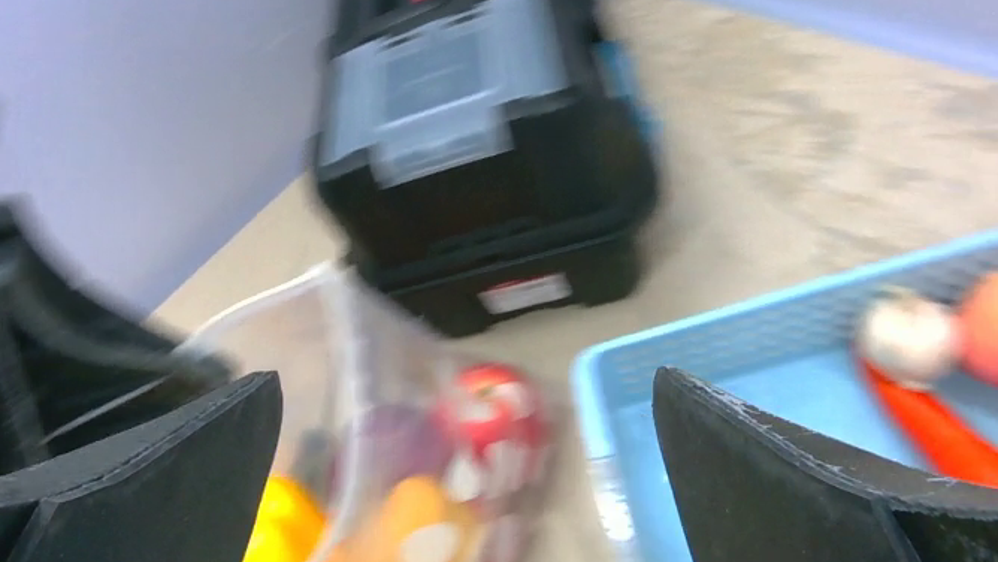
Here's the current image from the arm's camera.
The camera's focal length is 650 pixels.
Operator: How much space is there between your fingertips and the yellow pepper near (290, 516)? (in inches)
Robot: 8.6 in in a straight line.
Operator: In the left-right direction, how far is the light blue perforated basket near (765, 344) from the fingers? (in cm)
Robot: 19.0 cm to the right, roughly.
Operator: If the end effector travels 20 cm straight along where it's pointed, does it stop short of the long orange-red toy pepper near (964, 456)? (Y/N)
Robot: N
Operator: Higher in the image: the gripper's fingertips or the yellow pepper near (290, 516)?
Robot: The gripper's fingertips are higher in the image.
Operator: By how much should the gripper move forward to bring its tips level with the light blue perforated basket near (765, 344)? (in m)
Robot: Roughly 0.164 m ahead of the tips.
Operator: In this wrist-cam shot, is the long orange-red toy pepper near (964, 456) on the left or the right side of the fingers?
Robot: Easy: right.
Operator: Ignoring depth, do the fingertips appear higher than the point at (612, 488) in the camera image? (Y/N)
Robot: Y.
